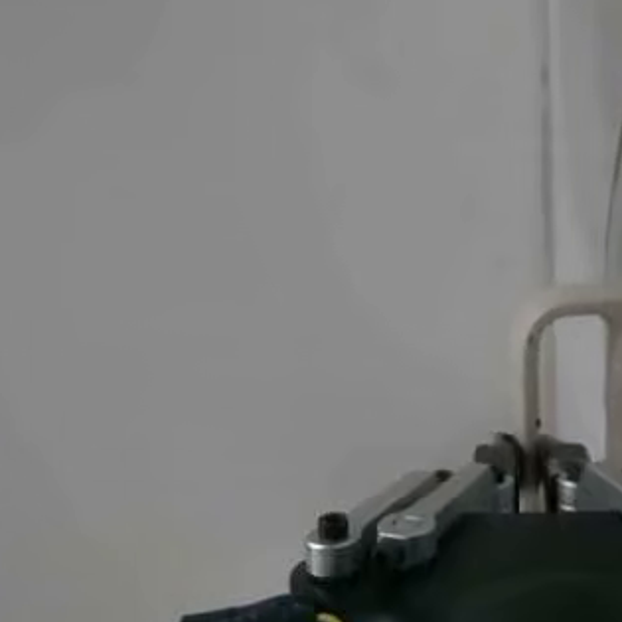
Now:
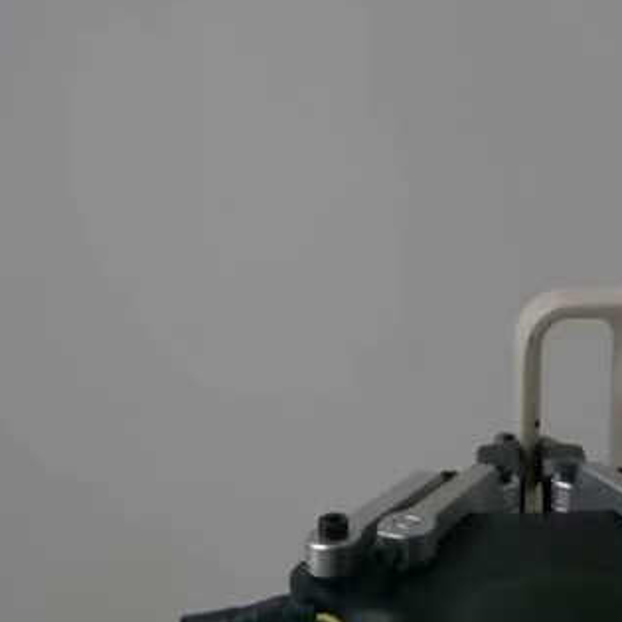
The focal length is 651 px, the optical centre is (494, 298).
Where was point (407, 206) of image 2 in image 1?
[17, 99]
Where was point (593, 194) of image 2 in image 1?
[208, 51]
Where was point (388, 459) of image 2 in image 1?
[75, 389]
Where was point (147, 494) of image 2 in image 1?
out of view
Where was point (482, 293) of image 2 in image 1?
[124, 180]
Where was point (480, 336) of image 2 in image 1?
[135, 229]
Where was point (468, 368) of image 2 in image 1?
[133, 267]
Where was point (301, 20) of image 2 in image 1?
out of view
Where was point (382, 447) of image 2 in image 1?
[65, 376]
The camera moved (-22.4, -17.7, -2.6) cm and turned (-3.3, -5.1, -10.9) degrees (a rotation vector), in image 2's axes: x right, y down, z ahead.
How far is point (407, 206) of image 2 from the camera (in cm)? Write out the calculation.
Same point in image 1: (17, 99)
Lens distortion: too large to triangulate
Depth by eye ≈ 56.5 cm
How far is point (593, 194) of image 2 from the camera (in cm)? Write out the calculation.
Same point in image 1: (208, 51)
Lens distortion: small
Corrected for the turn = (208, 51) rotated by (3.3, 5.1, 10.9) degrees = (322, -29)
Shift in x = 322 − 593 = -271 px
Pixels from centre = 322 − 494 = -172 px
Depth = (focal length × move right − pixels from centre × move ahead) ÷ shift = (651 × (-22.4) − (-172) × (-2.6)) ÷ (-271) = (-14582.4 − 447.2) ÷ (-271) = -15029.6 ÷ (-271) = 55.5 cm
